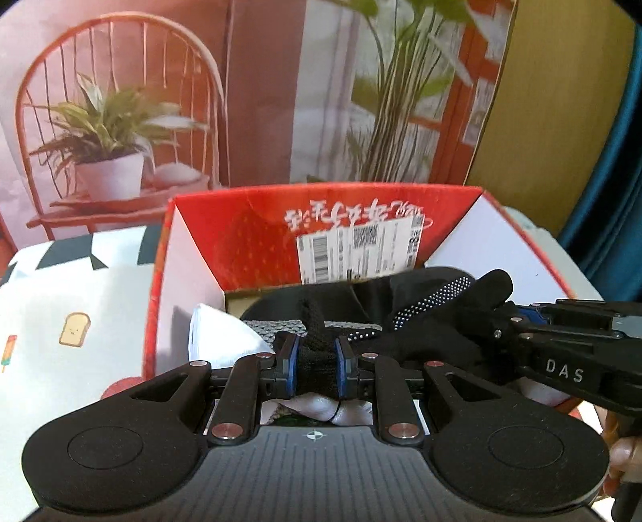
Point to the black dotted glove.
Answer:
[433,305]

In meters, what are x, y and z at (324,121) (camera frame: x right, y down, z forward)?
(0.014, -0.237, 0.437)

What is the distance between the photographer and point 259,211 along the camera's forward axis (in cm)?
22.9

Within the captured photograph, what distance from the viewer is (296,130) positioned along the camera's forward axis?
1.448 ft

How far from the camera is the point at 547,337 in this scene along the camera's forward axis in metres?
0.108

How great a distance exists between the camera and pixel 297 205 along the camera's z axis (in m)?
0.234

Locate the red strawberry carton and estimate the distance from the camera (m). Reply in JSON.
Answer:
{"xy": [401, 201], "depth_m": 0.255}

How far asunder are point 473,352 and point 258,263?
19.0cm

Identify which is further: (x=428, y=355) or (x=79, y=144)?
(x=79, y=144)

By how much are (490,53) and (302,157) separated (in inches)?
16.13

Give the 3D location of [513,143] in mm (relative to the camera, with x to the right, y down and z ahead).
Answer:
(414, -263, 486)

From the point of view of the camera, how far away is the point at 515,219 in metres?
0.518

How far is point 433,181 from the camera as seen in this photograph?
1.828 ft

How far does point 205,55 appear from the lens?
319 mm

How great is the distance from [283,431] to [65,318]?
1.093 ft

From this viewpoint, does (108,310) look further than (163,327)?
Yes

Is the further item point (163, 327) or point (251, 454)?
point (163, 327)

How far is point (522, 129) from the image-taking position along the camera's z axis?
0.457 m

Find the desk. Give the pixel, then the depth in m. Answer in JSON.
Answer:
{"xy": [72, 281], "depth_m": 0.286}

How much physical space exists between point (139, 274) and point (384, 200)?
0.910ft

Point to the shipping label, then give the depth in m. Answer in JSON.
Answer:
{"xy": [361, 253], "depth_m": 0.285}
